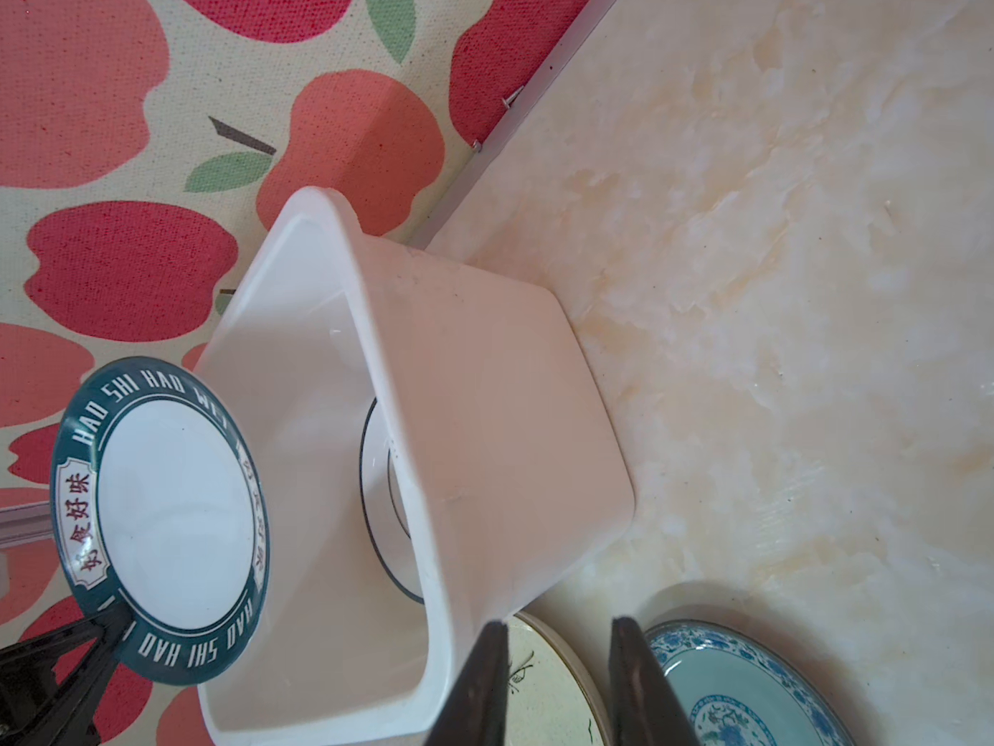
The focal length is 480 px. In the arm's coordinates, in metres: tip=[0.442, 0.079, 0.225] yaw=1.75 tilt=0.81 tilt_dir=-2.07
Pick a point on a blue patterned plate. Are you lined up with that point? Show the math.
Blue patterned plate: at (776, 741)
Going straight down, the gripper lands at: (802, 482)
Error right in the image ~ -0.014 m
Error up in the image ~ -0.137 m
Image right, in the arm's axes = (cos(yaw), sin(yaw)) = (cos(1.75), sin(1.75)) = (-0.178, 0.984)
Image up, in the arm's axes = (-sin(yaw), cos(yaw)) = (-0.984, -0.178)
Move = error right * image right + error up * image up = -0.014 * (-0.178, 0.984) + (-0.137) * (-0.984, -0.178) = (0.137, 0.011) m
Goal = tip + move = (0.442, 0.079) + (0.137, 0.011) = (0.579, 0.090) m
Distance to move = sqrt(0.137**2 + 0.011**2) = 0.137 m
Lined up (within 0.02 m)? 0.137 >= 0.02, so no
